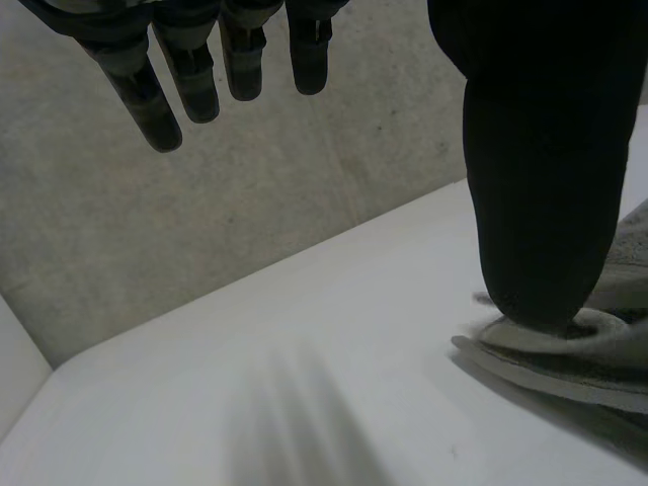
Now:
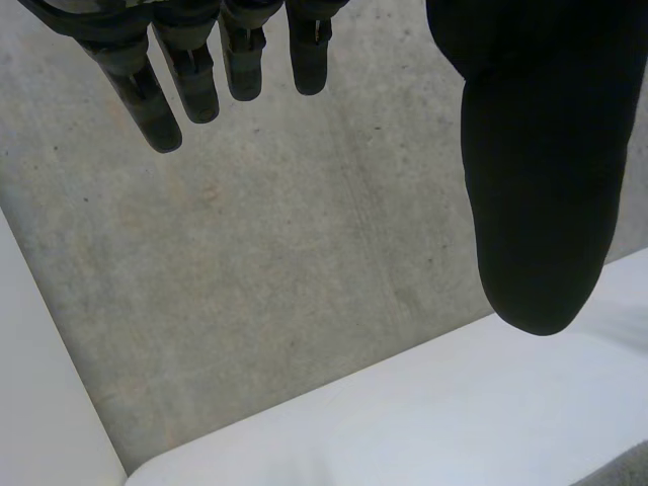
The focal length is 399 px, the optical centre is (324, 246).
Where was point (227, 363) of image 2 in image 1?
[159, 244]
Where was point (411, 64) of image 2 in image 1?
out of view
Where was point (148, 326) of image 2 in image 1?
[59, 202]
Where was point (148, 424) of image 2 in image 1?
[72, 315]
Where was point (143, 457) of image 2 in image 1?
[69, 352]
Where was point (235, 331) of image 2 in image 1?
[165, 207]
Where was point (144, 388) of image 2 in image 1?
[62, 274]
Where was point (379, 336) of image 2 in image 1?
[326, 211]
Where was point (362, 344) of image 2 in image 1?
[309, 220]
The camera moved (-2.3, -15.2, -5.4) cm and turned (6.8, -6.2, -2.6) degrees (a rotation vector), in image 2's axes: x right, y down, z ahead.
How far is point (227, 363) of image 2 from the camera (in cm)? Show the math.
Match in image 1: (159, 244)
Lens distortion: small
Corrected for the turn = (159, 244) rotated by (-6.8, 6.2, 2.6) degrees = (206, 284)
Disparity in y = 284 - 363 = -79 px
Pixels from centre = 284 - 246 = 38 px
Depth = (focal length * move down - pixels from centre * move ahead) / disparity = (399 * (-15.2) - 38 * (-5.4)) / (-79) = (-6064.8 - (-205.2)) / (-79) = -5859.6 / (-79) = 74.2 cm
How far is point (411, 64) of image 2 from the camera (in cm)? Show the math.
Match in image 1: out of view, so can't triangulate
Depth ≈ 73.6 cm
